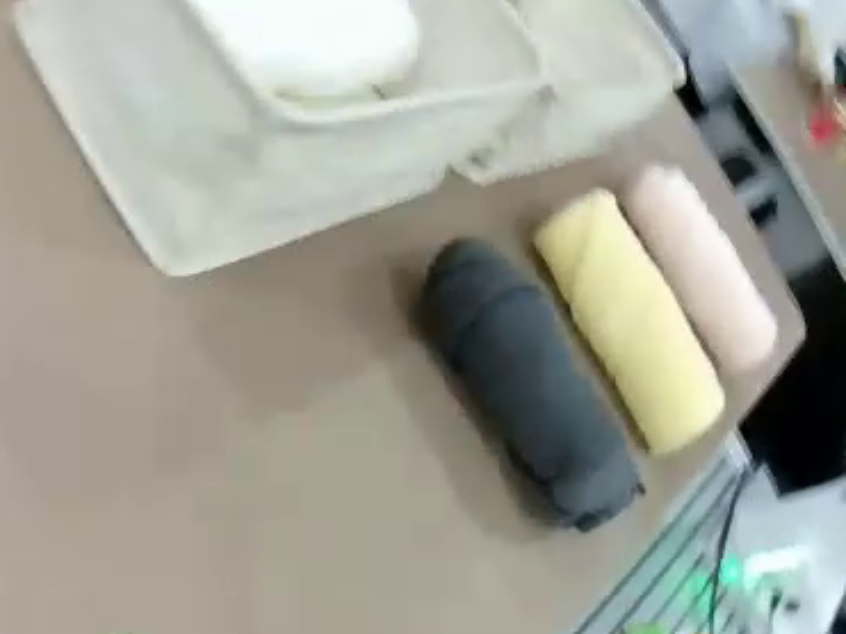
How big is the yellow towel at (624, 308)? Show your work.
True size ≈ 21.1 cm
Edge pixels: (566, 209), (697, 433)
Size in pixels = √((697 - 566)² + (433 - 209)²) = 259 px
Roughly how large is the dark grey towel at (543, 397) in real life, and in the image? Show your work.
True size ≈ 20.8 cm
Edge pixels: (442, 248), (619, 508)
Size in pixels = √((619 - 442)² + (508 - 248)²) = 315 px
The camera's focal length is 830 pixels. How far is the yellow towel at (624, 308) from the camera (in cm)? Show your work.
Depth = focal length · true size / size in pixels = 830 · 21.1 / 259 = 67.6 cm
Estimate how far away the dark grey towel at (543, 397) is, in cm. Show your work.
Depth = focal length · true size / size in pixels = 830 · 20.8 / 315 = 54.8 cm
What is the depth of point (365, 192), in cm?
51.9
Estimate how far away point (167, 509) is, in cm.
40.6
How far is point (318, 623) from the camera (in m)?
0.435
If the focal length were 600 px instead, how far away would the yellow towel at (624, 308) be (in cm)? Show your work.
Depth = focal length · true size / size in pixels = 600 · 21.1 / 259 = 48.9 cm
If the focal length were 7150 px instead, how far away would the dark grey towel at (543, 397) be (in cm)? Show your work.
Depth = focal length · true size / size in pixels = 7150 · 20.8 / 315 = 472.1 cm
